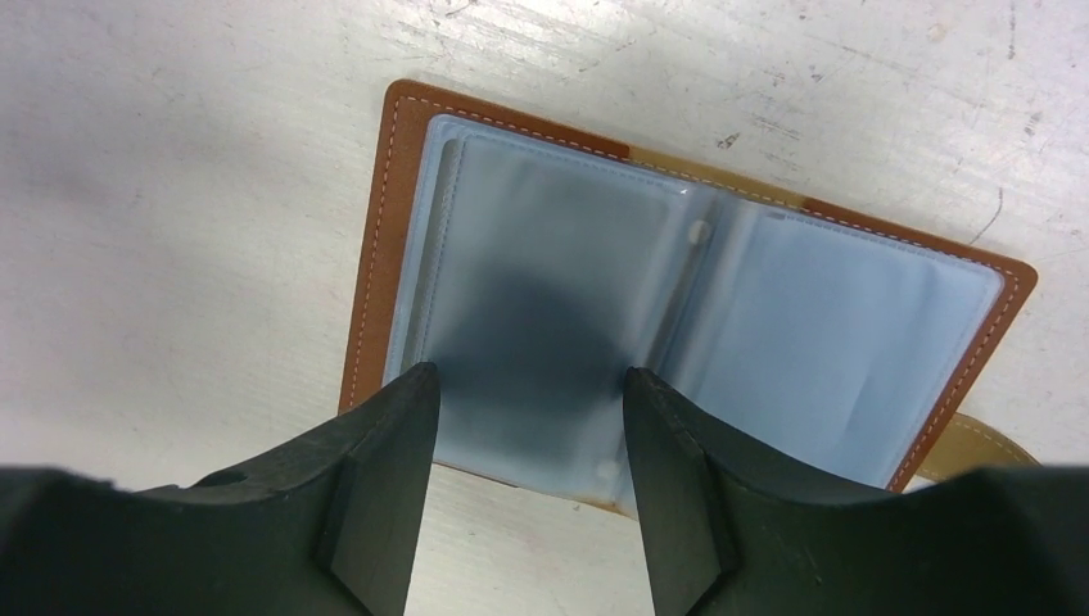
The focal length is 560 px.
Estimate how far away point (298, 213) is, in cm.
14.7
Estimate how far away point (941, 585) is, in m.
0.037
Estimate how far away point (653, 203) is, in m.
0.132
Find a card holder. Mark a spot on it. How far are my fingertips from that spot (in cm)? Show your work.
Where the fingertips would meet: pixel (528, 375), depth ≈ 14.9 cm
Card holder: pixel (577, 262), depth ≈ 13.9 cm
Forward = object depth - fingertip depth = 13.9 - 14.9 = -1.0 cm
Right of the fingertips ≈ 1.2 cm
Down from the fingertips ≈ -2.9 cm
Total distance = sqrt(forward^2 + right^2 + down^2) = sqrt((-1.0)^2 + 1.2^2 + (-2.9)^2) = 3.3 cm
